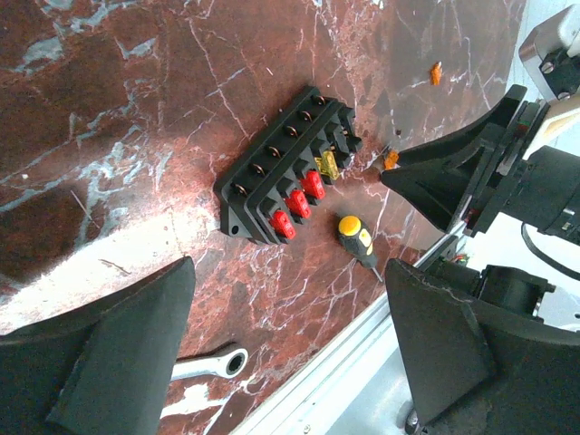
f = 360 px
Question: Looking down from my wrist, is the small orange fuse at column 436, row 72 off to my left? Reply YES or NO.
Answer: NO.

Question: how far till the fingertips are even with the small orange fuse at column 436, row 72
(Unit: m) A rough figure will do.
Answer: 0.26

